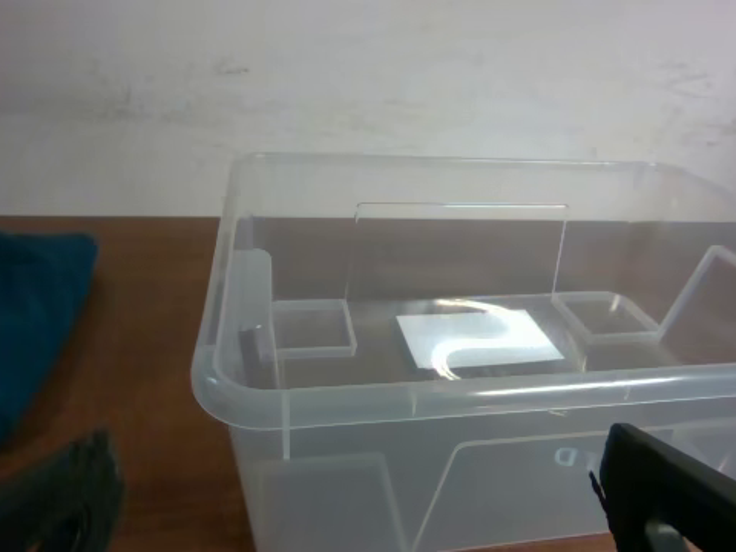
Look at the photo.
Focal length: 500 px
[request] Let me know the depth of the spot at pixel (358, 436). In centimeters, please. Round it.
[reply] 18 cm
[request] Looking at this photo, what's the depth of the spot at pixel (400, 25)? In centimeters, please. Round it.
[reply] 53 cm
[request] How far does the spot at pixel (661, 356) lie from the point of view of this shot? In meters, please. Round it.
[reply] 0.42 m
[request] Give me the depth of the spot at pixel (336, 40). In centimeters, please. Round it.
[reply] 53 cm
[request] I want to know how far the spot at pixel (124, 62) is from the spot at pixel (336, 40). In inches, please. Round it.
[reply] 9 in
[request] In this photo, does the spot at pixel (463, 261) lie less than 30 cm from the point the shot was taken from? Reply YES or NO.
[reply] NO
